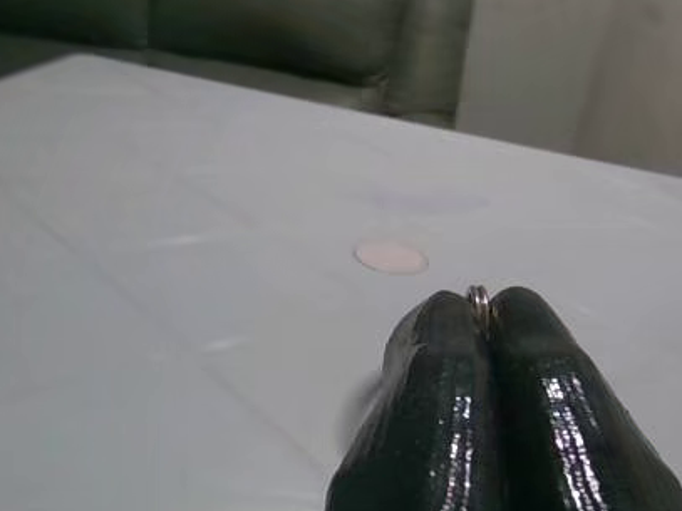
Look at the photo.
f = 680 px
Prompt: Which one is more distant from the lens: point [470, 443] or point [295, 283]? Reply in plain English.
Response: Between point [470, 443] and point [295, 283], the more distant from the lens is point [295, 283].

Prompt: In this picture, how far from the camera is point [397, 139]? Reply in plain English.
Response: The distance from the camera to point [397, 139] is 84 cm.

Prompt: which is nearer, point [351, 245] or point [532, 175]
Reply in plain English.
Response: Between point [351, 245] and point [532, 175], the lens is nearest to point [351, 245].

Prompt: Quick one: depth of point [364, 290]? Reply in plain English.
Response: Relative to the camera, point [364, 290] sits at a depth of 39 cm.

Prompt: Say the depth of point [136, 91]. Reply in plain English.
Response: The range from the camera to point [136, 91] is 87 cm.

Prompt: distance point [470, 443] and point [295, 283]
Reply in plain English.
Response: The Euclidean distance from point [470, 443] to point [295, 283] measures 33 cm.

